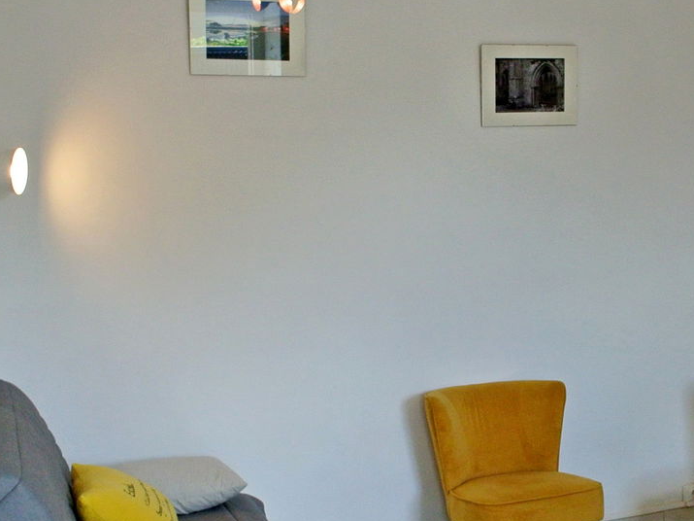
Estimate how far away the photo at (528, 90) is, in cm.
440.5
